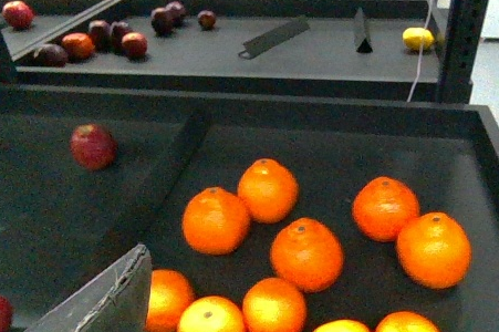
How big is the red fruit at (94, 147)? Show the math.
Real size: about 8.2 cm
Edge pixels: (70, 147), (116, 147)
Apparent size = 116 - 70 = 46 px
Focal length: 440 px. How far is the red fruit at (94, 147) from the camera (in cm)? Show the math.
Depth = focal length * real size / apparent size = 440 * 8.2 / 46 = 78.4 cm
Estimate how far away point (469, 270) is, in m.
0.609
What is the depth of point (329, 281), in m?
0.557
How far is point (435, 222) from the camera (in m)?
0.566
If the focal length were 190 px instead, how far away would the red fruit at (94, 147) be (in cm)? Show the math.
Depth = focal length * real size / apparent size = 190 * 8.2 / 46 = 33.9 cm
